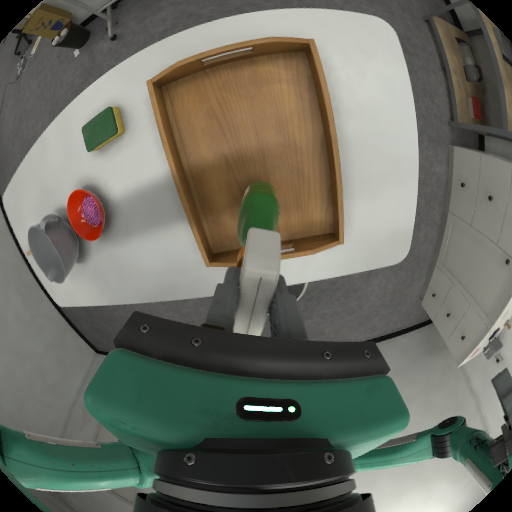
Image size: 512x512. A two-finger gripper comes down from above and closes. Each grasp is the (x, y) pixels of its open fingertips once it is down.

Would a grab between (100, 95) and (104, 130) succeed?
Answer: No

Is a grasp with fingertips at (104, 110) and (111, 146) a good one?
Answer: Yes

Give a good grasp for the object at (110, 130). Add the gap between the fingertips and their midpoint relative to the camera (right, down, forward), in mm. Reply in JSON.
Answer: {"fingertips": [[108, 147], [118, 105]], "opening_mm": 90, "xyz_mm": [-288, -261, 271]}

